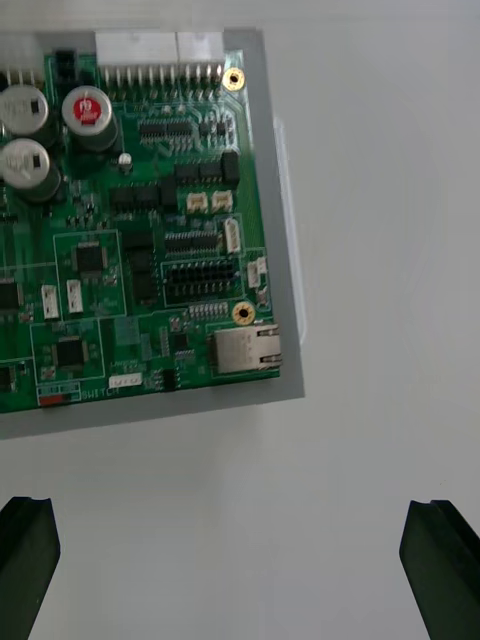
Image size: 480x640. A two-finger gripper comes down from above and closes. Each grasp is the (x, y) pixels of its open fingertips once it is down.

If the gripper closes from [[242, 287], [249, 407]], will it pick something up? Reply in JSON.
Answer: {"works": true}

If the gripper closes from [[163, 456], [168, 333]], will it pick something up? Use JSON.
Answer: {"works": false, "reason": "misses"}

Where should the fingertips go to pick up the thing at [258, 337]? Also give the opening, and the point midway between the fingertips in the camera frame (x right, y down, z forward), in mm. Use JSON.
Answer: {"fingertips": [[243, 300], [246, 394]], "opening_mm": 38, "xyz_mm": [4, 11, 160]}

